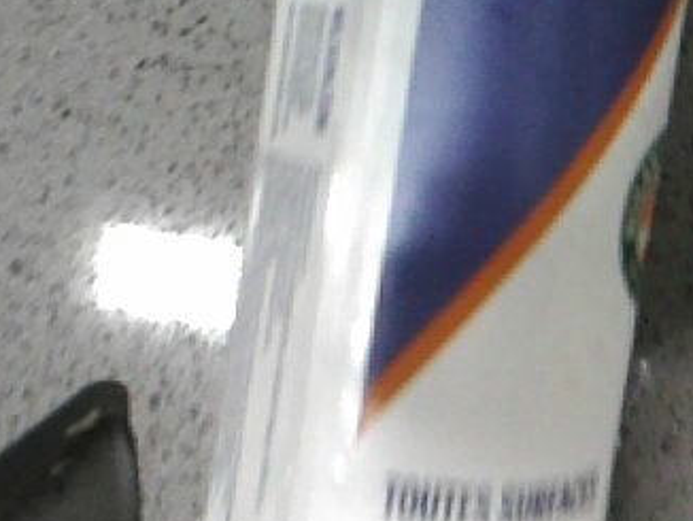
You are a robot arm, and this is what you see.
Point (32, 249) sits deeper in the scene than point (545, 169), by 0.133 m.
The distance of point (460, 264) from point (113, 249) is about 0.144 m.
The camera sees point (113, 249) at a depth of 0.257 m.
